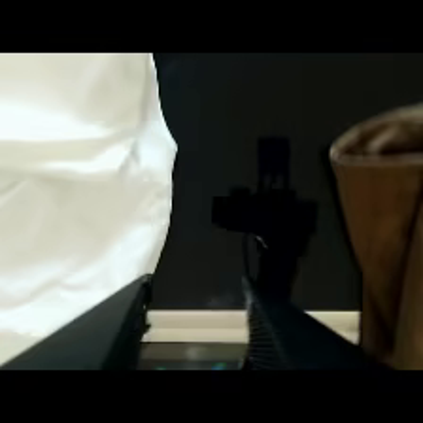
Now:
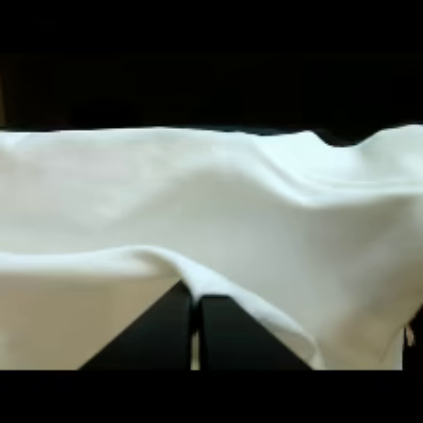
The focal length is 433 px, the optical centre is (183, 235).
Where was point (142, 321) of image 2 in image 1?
on the gripper
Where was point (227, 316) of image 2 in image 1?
on the gripper
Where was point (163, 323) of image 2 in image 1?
on the gripper
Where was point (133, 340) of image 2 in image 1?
on the gripper
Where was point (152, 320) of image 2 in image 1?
on the gripper
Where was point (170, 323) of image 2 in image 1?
on the gripper
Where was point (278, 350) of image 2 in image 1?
on the gripper
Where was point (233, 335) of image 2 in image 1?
on the gripper
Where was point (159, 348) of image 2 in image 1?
on the gripper
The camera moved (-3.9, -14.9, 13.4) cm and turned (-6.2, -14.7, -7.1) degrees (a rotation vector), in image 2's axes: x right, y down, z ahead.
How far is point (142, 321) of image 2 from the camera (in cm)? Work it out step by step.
In image 1: it moves with the camera, so can't triangulate
Depth by eye ≈ 12.5 cm
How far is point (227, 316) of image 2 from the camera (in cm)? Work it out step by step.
In image 1: it moves with the camera, so can't triangulate
Depth by eye ≈ 12.8 cm
